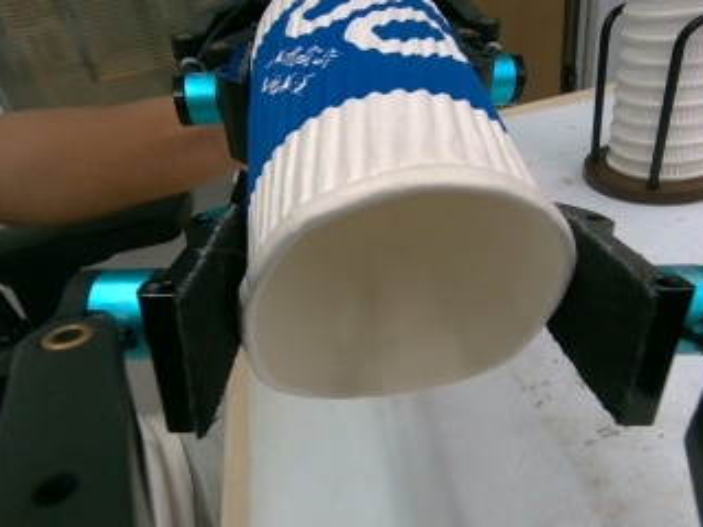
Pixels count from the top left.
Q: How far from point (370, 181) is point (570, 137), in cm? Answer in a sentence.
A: Taking depth into account, point (570, 137) and point (370, 181) are 47.8 centimetres apart.
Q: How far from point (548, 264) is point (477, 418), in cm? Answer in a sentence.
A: Taking depth into account, point (477, 418) and point (548, 264) are 15.9 centimetres apart.
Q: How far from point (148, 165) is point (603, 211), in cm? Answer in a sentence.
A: Taking depth into account, point (603, 211) and point (148, 165) are 34.0 centimetres apart.
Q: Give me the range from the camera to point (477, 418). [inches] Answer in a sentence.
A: The depth of point (477, 418) is 8.9 inches.
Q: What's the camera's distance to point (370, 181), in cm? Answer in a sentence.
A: Seen from the camera, point (370, 181) lies at a depth of 7.6 centimetres.
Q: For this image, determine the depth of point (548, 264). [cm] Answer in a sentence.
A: Along the camera's viewing axis, point (548, 264) is 8.9 centimetres out.
